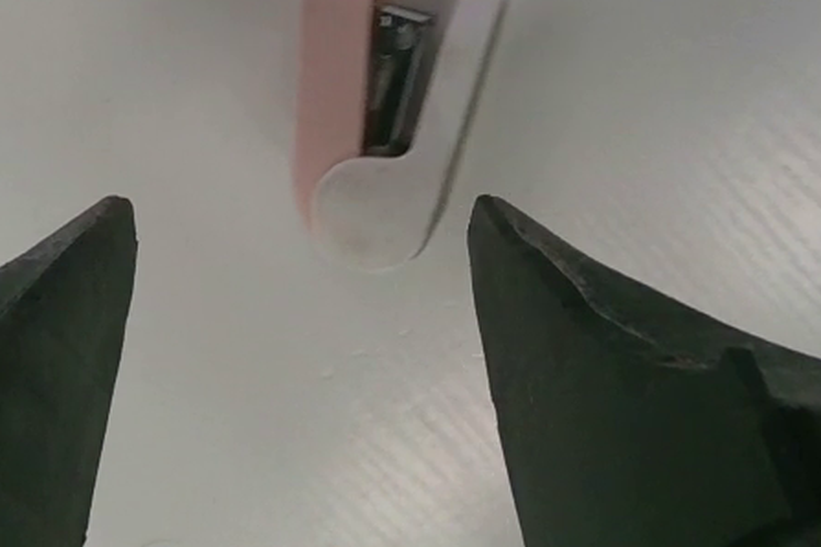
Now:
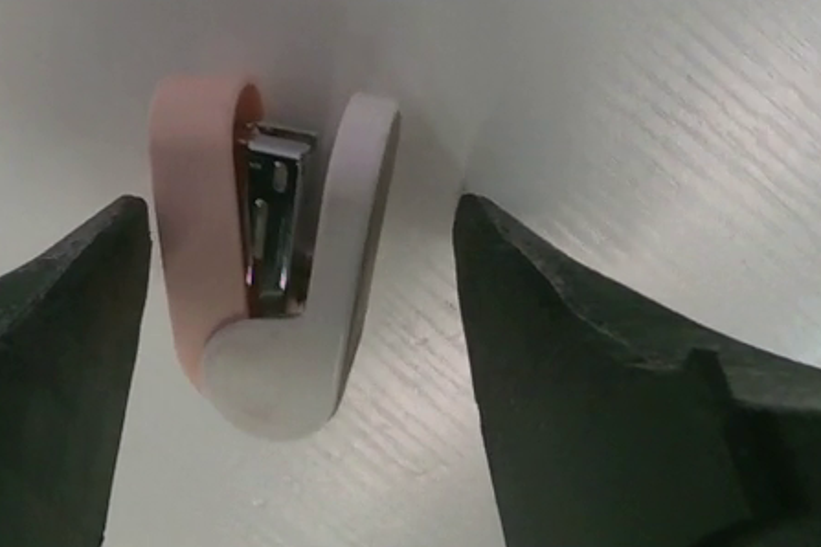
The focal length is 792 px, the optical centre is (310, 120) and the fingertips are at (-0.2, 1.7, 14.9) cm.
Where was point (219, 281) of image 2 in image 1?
[340, 125]
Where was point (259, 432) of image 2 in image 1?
[356, 262]
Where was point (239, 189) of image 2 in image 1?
[371, 42]
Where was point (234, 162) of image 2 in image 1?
[371, 16]
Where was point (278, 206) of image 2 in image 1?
[402, 60]
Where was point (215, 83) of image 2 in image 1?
out of view
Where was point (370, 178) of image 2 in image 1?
[480, 45]
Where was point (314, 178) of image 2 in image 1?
[431, 45]
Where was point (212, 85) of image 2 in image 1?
out of view
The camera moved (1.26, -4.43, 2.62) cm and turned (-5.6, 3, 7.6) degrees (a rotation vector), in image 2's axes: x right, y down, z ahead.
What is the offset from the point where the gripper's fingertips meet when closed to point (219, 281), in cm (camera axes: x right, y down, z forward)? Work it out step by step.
Match in image 1: (340, 125)
Lens distortion: small
Corrected for the turn = (340, 125) rotated by (5.6, -3, -7.6) degrees = (294, 46)
Shift in y = 46 - 281 = -235 px
Pixels from centre = 46 - 120 = -74 px
Depth = (focal length * move down - pixels from centre * move ahead) / shift = (792 * (-4.43) - (-74) * 2.62) / (-235) = (-3508.56 - (-193.88)) / (-235) = -3314.68 / (-235) = 14.1 cm
Right of the camera = (x - centre x) * depth / focal length = (219 - 310) * 14.1 / 792 = -1.6 cm
Down from the camera = (y - centre y) * depth / focal length = (281 - 120) * 14.1 / 792 = 2.9 cm
From the fingertips = (right, down, depth) - fingertips = (-1.6, 2.9, 14.1) - (-0.2, 1.7, 14.9) = (-1.4, 1.2, -0.8) cm
Between the fingers? yes
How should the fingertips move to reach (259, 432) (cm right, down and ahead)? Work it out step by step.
Match in image 1: (356, 262)
Lens distortion: small
Corrected for the turn = (356, 262) rotated by (5.6, -3, -7.6) degrees = (327, 179)
Shift in y = 179 - 432 = -253 px
Pixels from centre = 179 - 120 = 59 px
Depth = (focal length * move down - pixels from centre * move ahead) / shift = (792 * (-4.43) - 59 * 2.62) / (-253) = (-3508.56 - 154.58) / (-253) = -3663.14 / (-253) = 14.5 cm
Right of the camera = (x - centre x) * depth / focal length = (259 - 310) * 14.5 / 792 = -0.9 cm
Down from the camera = (y - centre y) * depth / focal length = (432 - 120) * 14.5 / 792 = 5.7 cm
From the fingertips = (right, down, depth) - fingertips = (-0.9, 5.7, 14.5) - (-0.2, 1.7, 14.9) = (-0.7, 4.0, -0.4) cm
Between the fingers? no
